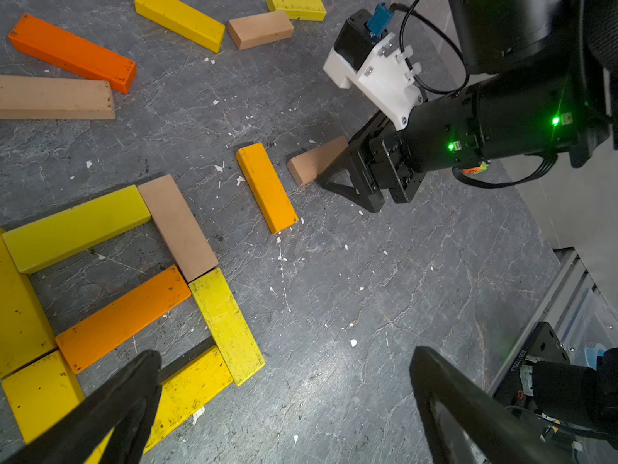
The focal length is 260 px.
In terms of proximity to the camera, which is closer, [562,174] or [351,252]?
[351,252]

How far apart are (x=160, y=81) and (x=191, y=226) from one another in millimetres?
154

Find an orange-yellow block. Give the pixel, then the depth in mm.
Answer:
[267, 187], 264 mm

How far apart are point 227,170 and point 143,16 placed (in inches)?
7.30

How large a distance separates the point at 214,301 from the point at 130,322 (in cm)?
6.2

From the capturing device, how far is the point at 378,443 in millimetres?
271

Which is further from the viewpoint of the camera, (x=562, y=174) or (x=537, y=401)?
(x=562, y=174)

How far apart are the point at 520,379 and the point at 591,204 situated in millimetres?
356

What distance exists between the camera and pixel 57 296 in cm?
17.8

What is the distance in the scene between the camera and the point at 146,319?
0.189 meters

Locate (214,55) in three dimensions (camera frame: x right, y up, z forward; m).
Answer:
(-0.112, 0.194, 0.288)

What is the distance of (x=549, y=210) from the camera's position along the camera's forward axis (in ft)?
1.848

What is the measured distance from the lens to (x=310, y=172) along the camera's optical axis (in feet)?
0.977

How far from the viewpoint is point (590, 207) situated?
1.702 ft

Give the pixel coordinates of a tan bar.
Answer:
[178, 227]

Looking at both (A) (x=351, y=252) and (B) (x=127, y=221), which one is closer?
(B) (x=127, y=221)

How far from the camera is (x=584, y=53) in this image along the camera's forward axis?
15.3 centimetres

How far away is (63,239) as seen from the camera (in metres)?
0.175

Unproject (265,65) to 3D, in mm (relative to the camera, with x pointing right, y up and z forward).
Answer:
(-56, 199, 320)

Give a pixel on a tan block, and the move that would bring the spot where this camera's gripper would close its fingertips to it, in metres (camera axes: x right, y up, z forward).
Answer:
[313, 160], offset (0.013, 0.126, 0.206)
